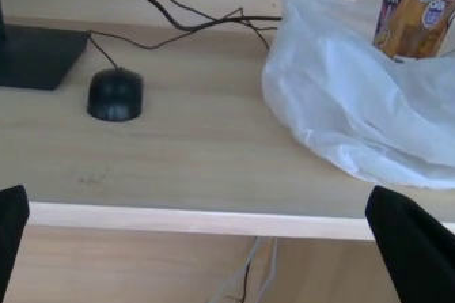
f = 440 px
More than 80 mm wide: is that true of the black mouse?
no
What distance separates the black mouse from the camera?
392 mm
